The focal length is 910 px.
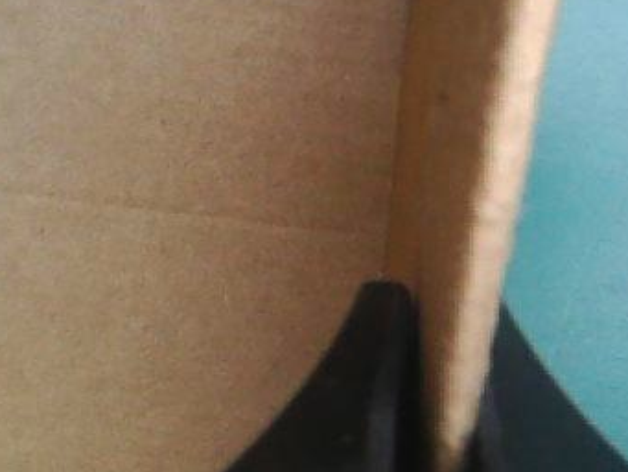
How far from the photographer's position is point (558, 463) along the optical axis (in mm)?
79

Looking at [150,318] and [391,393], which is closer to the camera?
[391,393]

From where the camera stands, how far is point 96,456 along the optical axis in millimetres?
203

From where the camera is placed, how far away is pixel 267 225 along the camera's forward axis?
181 millimetres

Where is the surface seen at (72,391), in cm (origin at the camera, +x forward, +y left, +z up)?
(20.0, 4.8, -3.1)

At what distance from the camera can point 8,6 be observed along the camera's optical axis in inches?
6.78

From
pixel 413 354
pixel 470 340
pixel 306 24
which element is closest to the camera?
pixel 470 340

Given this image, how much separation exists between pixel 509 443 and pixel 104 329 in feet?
0.41

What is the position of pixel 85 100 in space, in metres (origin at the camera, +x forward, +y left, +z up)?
(0.177, 0.043, 0.026)

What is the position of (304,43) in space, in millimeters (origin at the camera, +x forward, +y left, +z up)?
(167, 2, 35)

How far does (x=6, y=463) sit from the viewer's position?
20.7 cm

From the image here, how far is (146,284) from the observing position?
190 mm

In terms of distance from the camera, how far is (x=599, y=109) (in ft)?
0.57

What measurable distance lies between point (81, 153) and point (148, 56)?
0.079ft

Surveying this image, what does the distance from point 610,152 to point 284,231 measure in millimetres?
66

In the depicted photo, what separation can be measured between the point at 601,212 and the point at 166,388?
0.10m

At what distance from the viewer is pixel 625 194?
17.8cm

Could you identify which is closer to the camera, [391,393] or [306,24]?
[391,393]

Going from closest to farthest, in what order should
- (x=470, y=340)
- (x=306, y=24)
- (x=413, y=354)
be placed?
(x=470, y=340), (x=413, y=354), (x=306, y=24)

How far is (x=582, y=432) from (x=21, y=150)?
0.434ft

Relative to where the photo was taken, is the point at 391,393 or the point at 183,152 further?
the point at 183,152

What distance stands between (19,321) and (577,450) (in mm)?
142

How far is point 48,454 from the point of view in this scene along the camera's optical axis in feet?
0.67
